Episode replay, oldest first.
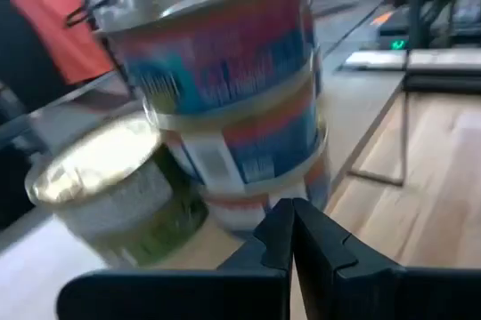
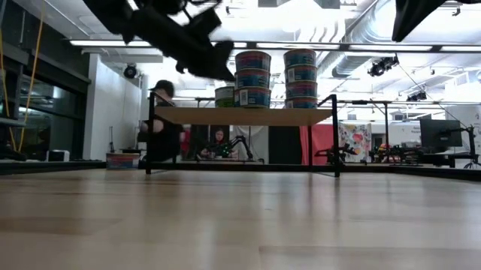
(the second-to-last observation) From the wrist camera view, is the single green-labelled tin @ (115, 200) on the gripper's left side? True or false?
true
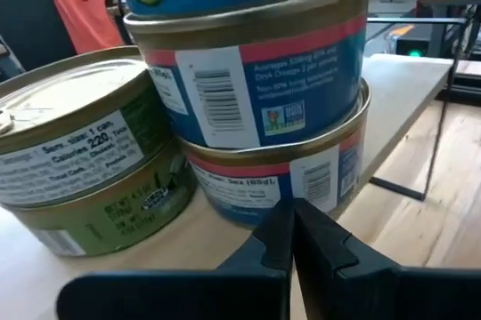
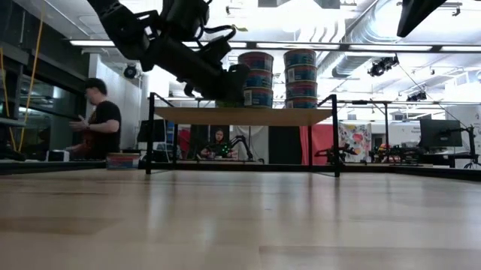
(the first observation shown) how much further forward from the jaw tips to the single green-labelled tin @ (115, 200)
3.3 cm
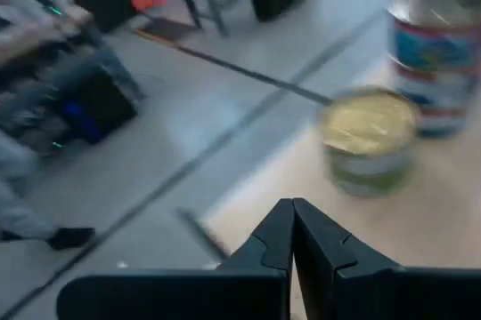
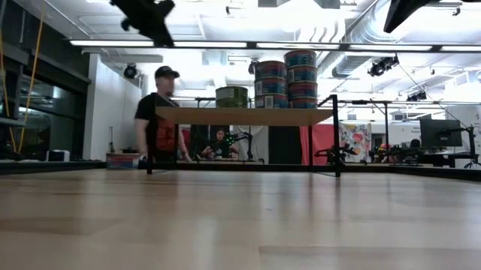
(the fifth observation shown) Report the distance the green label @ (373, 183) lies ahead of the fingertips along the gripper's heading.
25.0 cm
